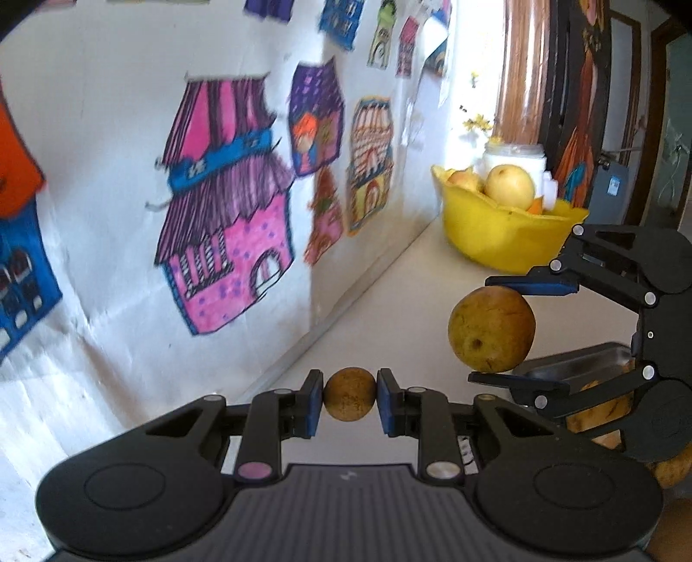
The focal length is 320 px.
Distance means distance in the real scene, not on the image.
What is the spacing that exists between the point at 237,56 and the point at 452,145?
41.4cm

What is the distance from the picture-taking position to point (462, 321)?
0.165 meters

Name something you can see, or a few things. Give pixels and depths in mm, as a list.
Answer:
- small round brown fruit [349,398]: 139 mm
- white jar [515,155]: 305 mm
- yellow bowl [498,235]: 331 mm
- metal tray [575,363]: 234 mm

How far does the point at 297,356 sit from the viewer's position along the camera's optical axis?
22.9 cm

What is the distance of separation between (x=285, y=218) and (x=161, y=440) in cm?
12.3

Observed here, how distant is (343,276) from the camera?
24.2 centimetres

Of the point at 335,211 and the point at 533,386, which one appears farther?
the point at 335,211

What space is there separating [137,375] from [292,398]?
0.063 m

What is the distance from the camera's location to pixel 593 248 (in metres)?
0.147

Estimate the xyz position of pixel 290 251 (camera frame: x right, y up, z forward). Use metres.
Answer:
(-0.032, 0.026, 0.171)

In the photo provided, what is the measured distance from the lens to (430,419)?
0.085 m

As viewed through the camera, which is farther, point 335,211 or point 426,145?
point 426,145

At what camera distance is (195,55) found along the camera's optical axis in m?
0.078

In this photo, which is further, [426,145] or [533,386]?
[426,145]

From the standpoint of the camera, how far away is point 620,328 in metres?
0.295

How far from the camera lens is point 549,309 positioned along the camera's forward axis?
31.9 centimetres

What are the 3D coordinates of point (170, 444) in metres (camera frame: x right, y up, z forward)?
(-0.043, -0.035, 0.063)

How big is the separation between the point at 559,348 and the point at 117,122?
14.02 inches
